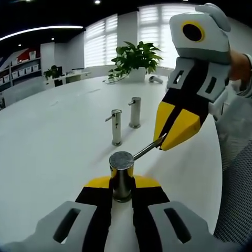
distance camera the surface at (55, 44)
Estimated at 3.338 metres.
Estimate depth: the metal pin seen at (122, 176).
Roughly 0.080 metres.
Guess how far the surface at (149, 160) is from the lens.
About 0.164 metres.
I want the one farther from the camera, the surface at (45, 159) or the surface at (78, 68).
The surface at (78, 68) is more distant.
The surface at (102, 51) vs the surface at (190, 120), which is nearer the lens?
The surface at (190, 120) is nearer the lens.
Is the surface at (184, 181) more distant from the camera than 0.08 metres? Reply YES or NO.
YES
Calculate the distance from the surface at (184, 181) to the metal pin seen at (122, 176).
It comes to 0.104 metres.
